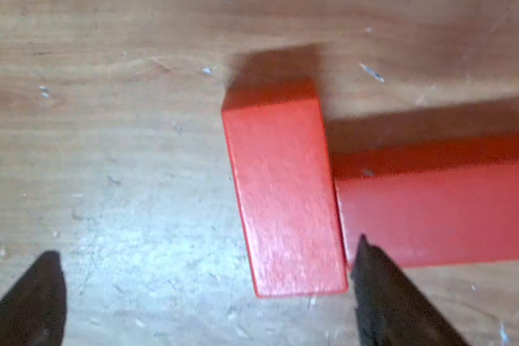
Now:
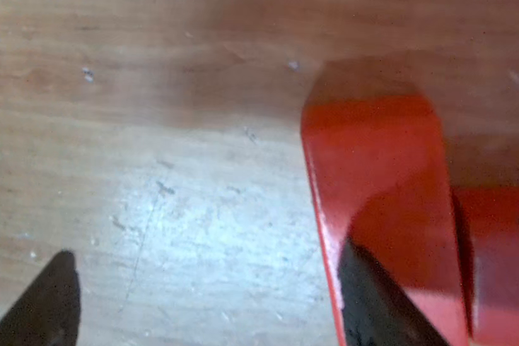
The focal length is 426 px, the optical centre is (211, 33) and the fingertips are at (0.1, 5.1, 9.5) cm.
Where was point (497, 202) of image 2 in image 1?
[360, 163]
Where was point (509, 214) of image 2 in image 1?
[370, 171]
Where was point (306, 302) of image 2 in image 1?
[232, 262]
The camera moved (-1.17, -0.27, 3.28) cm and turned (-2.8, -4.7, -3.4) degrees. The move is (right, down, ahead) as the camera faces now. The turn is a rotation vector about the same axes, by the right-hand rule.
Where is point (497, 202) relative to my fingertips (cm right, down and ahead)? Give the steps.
Match in image 1: (360, 163)
Lens distortion: small
Without the rotation = (360, 163) rotated by (2.8, 4.7, 3.4) degrees = (390, 154)
Disparity in x = 390 - 497 = -107 px
Pixels from centre = 390 - 211 = 179 px
Depth = (focal length * move right - pixels from centre * move ahead) / disparity = (426 * (-1.17) - 179 * 3.28) / (-107) = (-498.42 - 587.12) / (-107) = -1085.54 / (-107) = 10.1 cm
Right of the camera: about 6.8 cm
Down from the camera: about 3.8 cm
Offset = (right, down, depth) - fingertips = (6.8, 3.8, 10.1) - (0.1, 5.1, 9.5) = (6.7, -1.3, 0.6) cm
Between the fingers? no
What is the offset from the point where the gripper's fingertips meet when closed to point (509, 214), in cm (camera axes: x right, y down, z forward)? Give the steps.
Match in image 1: (370, 171)
Lens distortion: small
Without the rotation = (370, 171) rotated by (2.8, 4.7, 3.4) degrees = (400, 163)
Disparity in x = 400 - 509 = -109 px
Pixels from centre = 400 - 211 = 189 px
Depth = (focal length * move right - pixels from centre * move ahead) / disparity = (426 * (-1.17) - 189 * 3.28) / (-109) = (-498.42 - 619.92) / (-109) = -1118.34 / (-109) = 10.3 cm
Right of the camera: about 7.2 cm
Down from the camera: about 4.1 cm
Offset = (right, down, depth) - fingertips = (7.2, 4.1, 10.3) - (0.1, 5.1, 9.5) = (7.1, -1.0, 0.8) cm
Between the fingers? no
